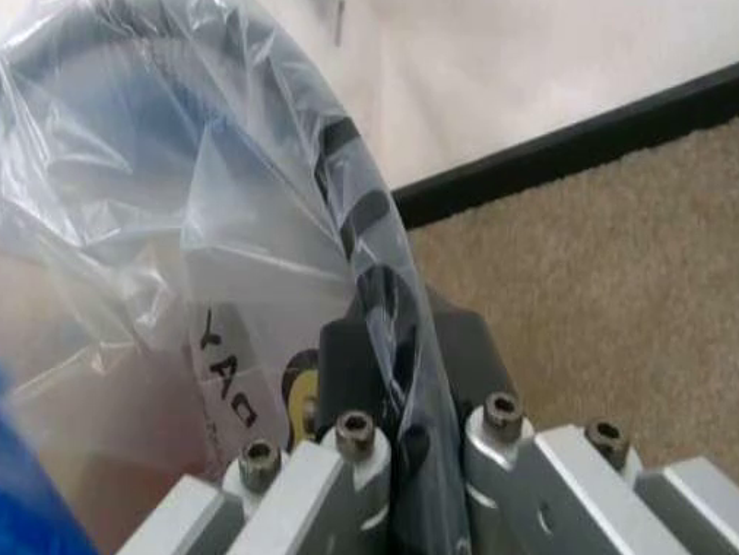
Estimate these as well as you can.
pixel (539,64) depth from viewpoint (mm) = 436
nearer to lens (pixel (495,132) / pixel (492,468)) = pixel (492,468)
spatial distance pixel (539,64) to pixel (492,468) (mm) = 407
pixel (603,297) depth (mm) = 454
pixel (671,155) depth estimate (mm) = 469
